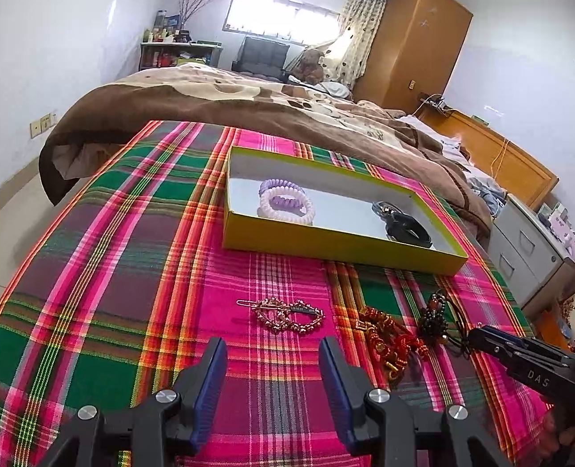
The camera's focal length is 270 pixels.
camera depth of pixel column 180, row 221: 22.7 cm.
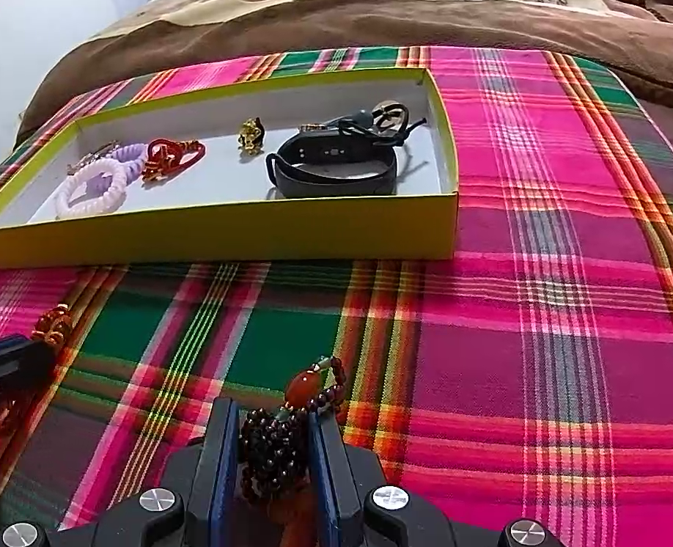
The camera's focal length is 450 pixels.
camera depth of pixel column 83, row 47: 80.9 cm.
